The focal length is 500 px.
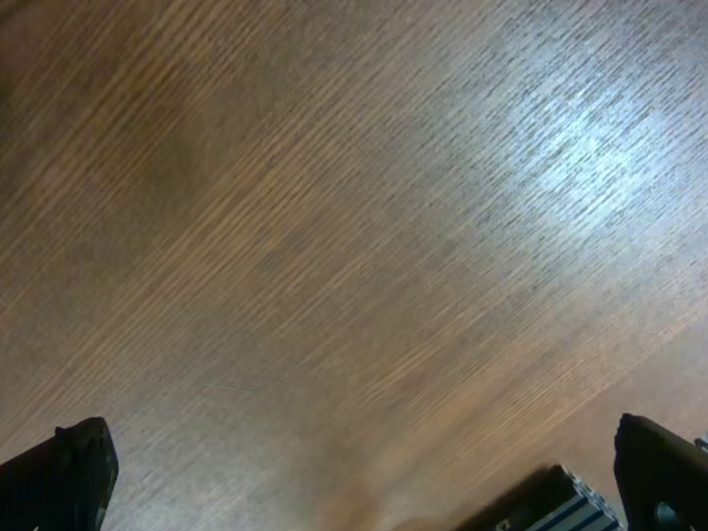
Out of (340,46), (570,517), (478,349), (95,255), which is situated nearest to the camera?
(340,46)

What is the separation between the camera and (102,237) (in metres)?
0.18

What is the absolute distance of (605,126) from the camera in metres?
0.19

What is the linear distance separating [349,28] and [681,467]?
147mm

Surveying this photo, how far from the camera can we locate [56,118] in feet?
0.53

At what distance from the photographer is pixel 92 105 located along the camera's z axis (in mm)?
160

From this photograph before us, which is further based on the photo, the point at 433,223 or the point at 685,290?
the point at 685,290

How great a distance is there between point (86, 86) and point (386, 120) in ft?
0.32

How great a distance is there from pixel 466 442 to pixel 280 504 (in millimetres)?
108

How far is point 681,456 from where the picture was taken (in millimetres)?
73

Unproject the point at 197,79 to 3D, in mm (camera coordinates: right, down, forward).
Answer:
(-51, -61, 161)

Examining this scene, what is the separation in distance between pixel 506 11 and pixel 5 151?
6.80 inches

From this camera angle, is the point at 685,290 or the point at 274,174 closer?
the point at 274,174

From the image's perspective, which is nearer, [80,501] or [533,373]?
[80,501]

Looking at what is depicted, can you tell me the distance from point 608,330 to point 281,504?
196 mm

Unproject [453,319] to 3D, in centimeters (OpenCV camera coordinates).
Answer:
(4.6, 2.5, 22.9)

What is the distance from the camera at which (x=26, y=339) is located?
0.650 feet

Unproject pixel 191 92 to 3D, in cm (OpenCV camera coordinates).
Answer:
(-5.3, -5.7, 16.3)

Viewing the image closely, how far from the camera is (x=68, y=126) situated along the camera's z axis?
0.16m

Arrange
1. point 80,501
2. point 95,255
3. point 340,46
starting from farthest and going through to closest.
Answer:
point 95,255, point 340,46, point 80,501

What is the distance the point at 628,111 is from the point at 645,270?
8.2 centimetres

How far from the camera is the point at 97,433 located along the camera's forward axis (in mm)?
92

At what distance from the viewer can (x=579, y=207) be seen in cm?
21.0
